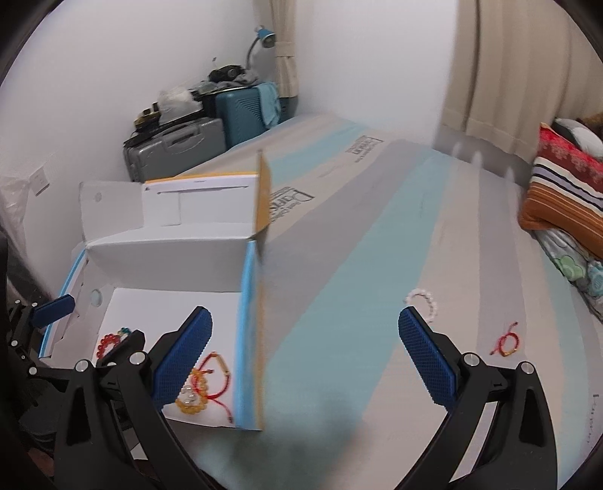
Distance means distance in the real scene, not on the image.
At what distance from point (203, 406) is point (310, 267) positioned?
0.301 metres

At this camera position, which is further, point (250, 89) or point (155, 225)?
point (250, 89)

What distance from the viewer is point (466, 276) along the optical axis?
1.394 ft

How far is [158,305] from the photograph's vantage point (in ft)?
1.128

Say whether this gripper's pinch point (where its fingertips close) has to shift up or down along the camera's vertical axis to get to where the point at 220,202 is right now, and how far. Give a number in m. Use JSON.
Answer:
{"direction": "up", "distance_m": 0.138}

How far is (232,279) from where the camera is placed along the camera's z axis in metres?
0.352

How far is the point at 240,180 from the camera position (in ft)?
1.647

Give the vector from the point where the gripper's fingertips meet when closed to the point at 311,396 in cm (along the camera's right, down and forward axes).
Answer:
(0.3, 16.1, 13.0)

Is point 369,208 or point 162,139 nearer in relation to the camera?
point 369,208

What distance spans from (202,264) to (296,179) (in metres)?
0.465

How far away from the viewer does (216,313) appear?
0.345m

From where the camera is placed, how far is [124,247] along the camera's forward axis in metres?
0.291

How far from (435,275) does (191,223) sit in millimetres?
562

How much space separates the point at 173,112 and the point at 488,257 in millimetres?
1229

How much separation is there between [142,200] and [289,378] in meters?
0.540

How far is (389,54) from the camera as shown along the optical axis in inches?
31.10

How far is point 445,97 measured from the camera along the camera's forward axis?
78.6 cm

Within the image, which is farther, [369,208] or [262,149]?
[262,149]

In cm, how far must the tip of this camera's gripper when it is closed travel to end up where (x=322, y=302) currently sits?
25.1

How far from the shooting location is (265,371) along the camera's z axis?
0.928 ft

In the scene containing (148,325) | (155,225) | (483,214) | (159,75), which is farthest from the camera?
(159,75)

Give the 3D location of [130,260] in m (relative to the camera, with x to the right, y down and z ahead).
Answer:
(-0.300, 0.025, 0.310)

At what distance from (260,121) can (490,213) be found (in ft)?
3.696

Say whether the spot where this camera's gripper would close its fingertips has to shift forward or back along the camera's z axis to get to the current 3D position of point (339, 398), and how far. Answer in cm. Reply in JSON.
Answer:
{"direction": "forward", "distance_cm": 12.7}

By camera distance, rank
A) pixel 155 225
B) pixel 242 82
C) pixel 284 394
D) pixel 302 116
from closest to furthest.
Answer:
pixel 284 394
pixel 155 225
pixel 242 82
pixel 302 116

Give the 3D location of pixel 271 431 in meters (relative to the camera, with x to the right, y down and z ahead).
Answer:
(-0.046, 0.233, 0.221)

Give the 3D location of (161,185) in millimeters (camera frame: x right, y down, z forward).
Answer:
(-362, -150, 482)
